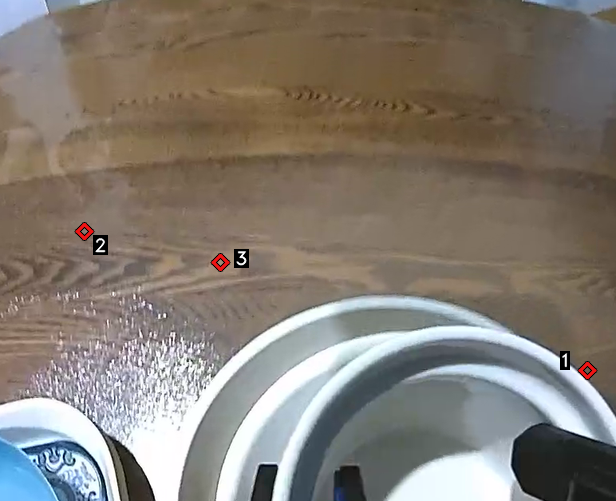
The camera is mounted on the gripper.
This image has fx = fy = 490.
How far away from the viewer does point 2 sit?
I'd estimate 0.269 m.

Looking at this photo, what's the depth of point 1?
Point 1 sits about 0.212 m away.

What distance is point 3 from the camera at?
Approximately 0.251 m.

